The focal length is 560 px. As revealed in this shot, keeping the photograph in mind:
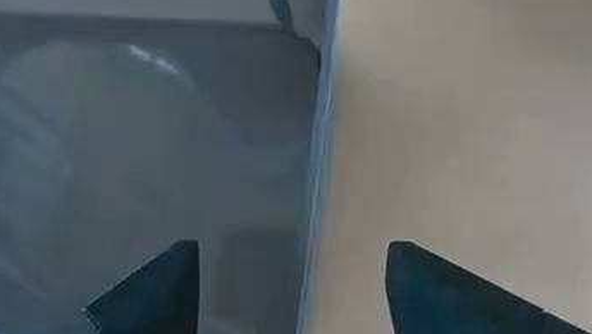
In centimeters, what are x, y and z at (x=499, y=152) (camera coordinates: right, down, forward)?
(7.1, -0.5, 20.3)

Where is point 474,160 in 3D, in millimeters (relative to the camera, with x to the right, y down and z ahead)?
(63, -2, 204)

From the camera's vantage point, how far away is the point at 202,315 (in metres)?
0.21

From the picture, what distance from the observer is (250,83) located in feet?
0.73

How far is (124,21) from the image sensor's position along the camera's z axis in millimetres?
235

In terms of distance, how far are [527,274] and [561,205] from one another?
26mm

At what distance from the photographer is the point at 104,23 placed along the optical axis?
23.6cm

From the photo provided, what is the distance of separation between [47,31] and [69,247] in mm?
96

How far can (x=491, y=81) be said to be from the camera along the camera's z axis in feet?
0.68

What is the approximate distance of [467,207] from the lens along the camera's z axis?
0.20m

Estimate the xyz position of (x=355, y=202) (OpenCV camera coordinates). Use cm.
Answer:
(2.1, 1.3, 20.8)

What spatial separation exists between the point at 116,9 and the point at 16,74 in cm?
5.5

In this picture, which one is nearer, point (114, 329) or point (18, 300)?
point (114, 329)

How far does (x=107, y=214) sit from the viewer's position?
22.2 centimetres

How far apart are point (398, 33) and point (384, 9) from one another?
0.01m

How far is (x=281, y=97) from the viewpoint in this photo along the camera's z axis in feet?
0.72

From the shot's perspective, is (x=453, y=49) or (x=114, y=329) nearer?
(x=114, y=329)

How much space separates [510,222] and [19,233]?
192mm

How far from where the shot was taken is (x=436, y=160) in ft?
0.68

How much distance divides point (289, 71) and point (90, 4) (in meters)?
0.09
